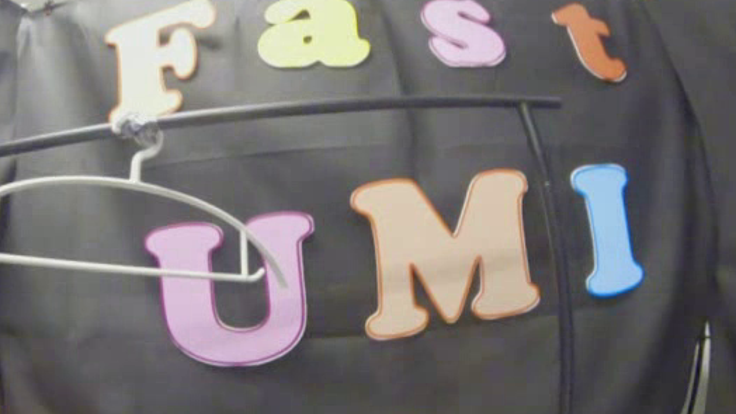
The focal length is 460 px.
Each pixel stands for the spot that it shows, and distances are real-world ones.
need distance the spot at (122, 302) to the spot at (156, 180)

27.6 centimeters.

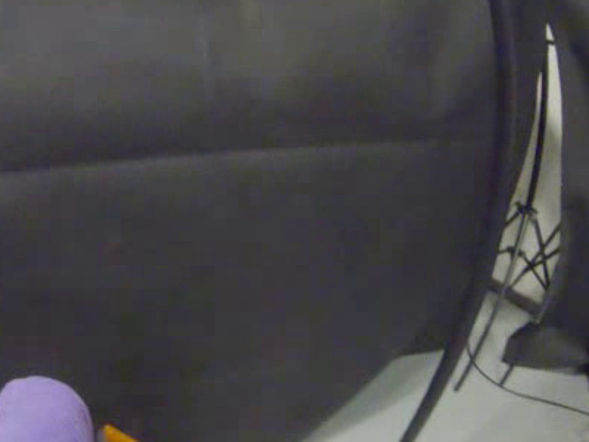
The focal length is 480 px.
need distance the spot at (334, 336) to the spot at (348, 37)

47.4 centimeters.

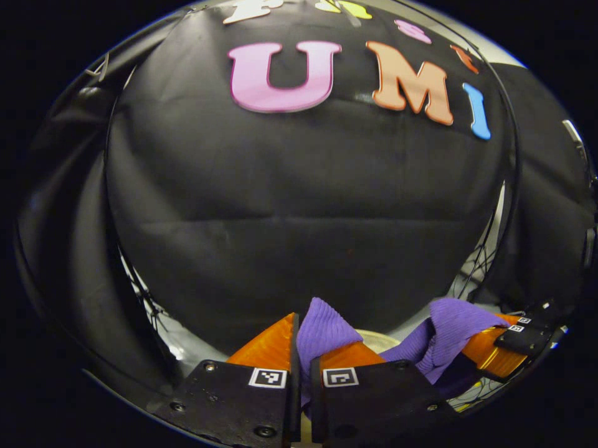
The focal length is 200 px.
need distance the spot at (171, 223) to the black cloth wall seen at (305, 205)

33.2 centimeters.

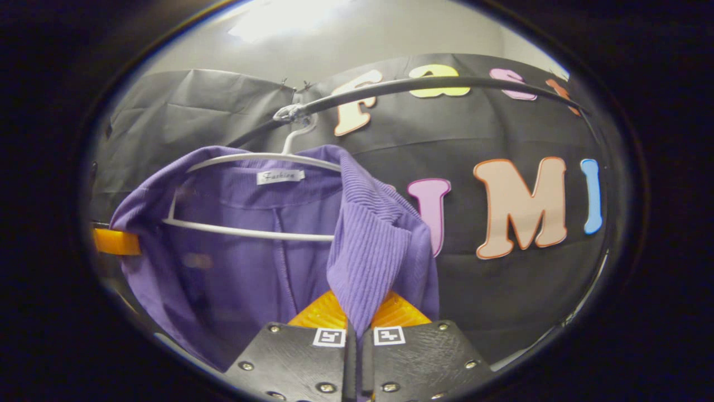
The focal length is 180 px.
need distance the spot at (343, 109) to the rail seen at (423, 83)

60.4 centimeters.

